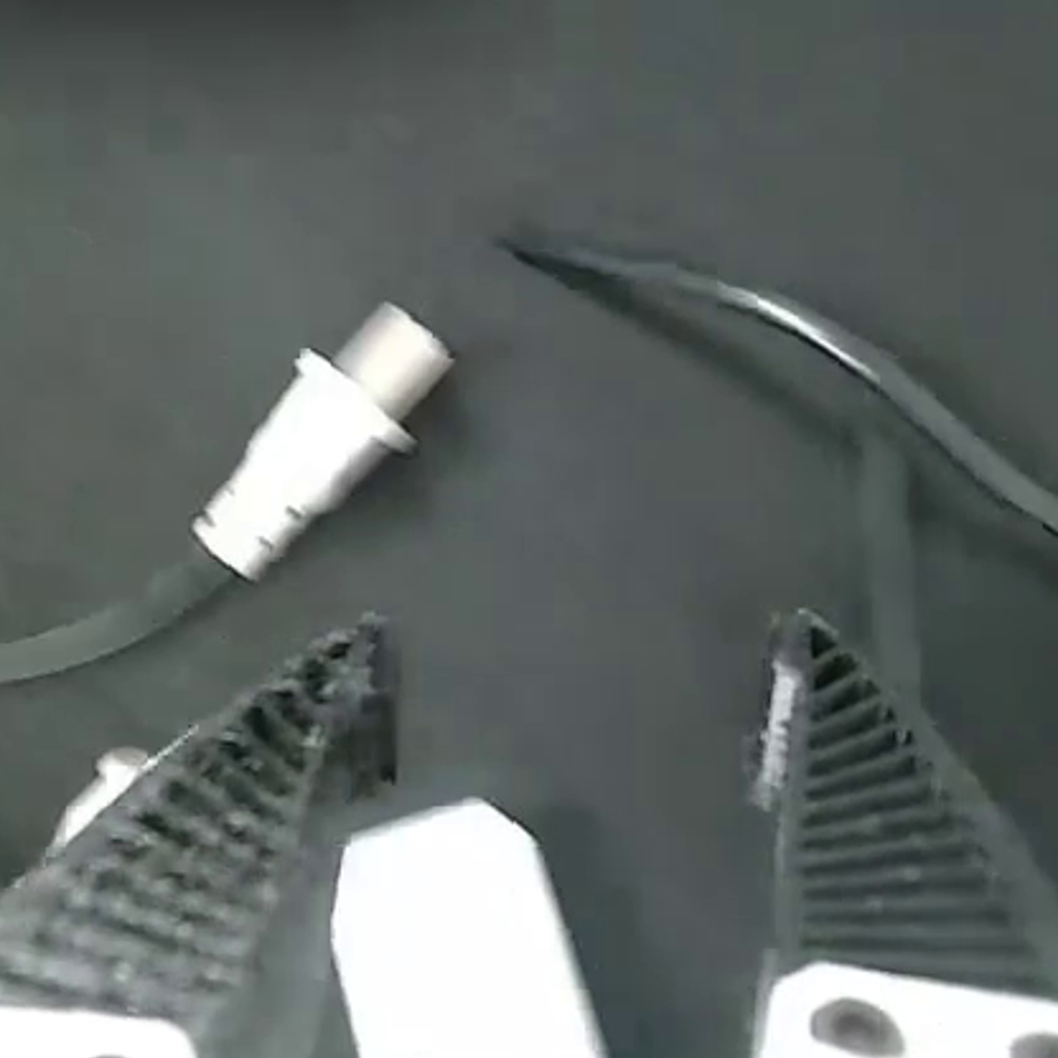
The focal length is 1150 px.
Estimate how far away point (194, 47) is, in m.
0.239
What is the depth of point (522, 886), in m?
0.170
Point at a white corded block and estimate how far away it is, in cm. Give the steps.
Position in the image: (471, 1016)
Edges: (351, 1021), (571, 958)
Apparent size = sqrt((571 - 351)^2 + (1021 - 958)^2) = 229 px
Physical size: about 3.4 cm
Distance from the camera = focal length * physical size / apparent size = 1150 * 3.4 / 229 = 17.1 cm
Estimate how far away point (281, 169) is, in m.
0.229
